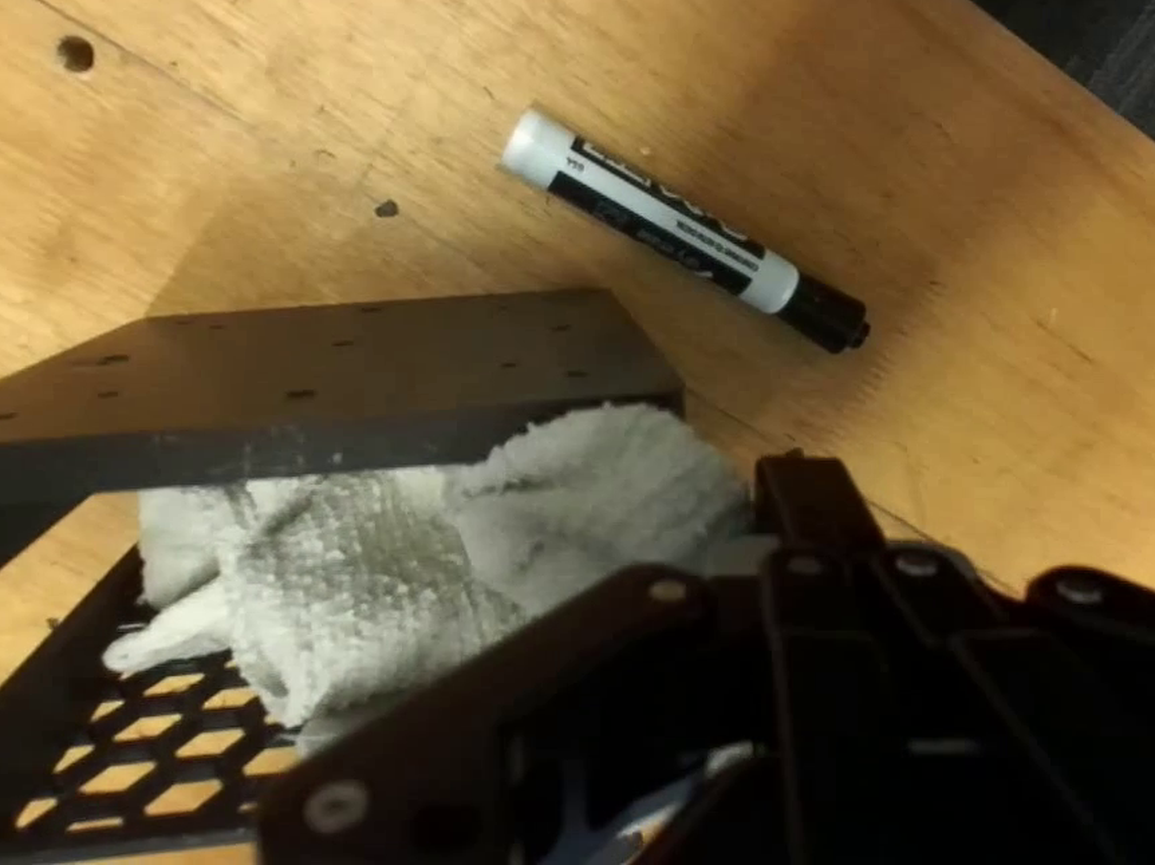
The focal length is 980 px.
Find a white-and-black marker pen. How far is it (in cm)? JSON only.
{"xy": [552, 157], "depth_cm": 26.9}
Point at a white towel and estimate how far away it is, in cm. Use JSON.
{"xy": [350, 575], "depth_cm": 19.2}
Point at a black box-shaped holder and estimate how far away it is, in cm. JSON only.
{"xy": [213, 398], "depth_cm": 17.9}
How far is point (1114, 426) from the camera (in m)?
0.327
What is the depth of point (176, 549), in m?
0.230
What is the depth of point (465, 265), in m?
0.290
